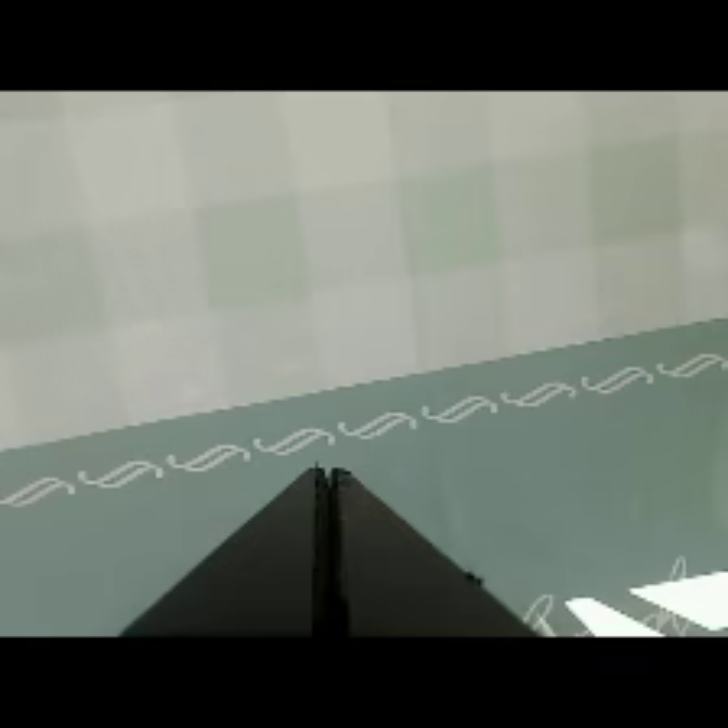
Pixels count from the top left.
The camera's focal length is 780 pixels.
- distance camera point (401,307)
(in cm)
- 31.7 cm.
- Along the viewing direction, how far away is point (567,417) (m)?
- 0.336 m.
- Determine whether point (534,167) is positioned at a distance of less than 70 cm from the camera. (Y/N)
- Y.
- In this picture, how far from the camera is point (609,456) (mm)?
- 342 mm.
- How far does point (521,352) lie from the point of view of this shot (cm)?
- 32.8 cm.
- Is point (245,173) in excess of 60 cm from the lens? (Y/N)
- N.
